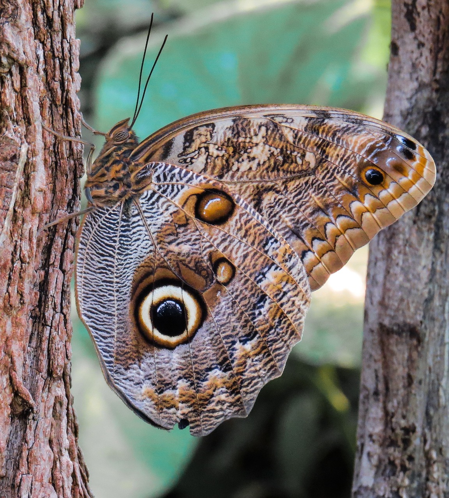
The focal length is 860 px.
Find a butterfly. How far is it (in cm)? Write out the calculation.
Pixel: (228, 247)
Opposite edges: (102, 366), (363, 115)
Size in the image = √((363 - 102)² + (366 - 115)²) = 362 px
Real size ≈ 8.3 cm
Depth = focal length · real size / size in the image = 860 · 8.3 / 362 = 19.7 cm
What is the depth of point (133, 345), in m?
0.197
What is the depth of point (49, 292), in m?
0.175
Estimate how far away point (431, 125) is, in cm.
19.5
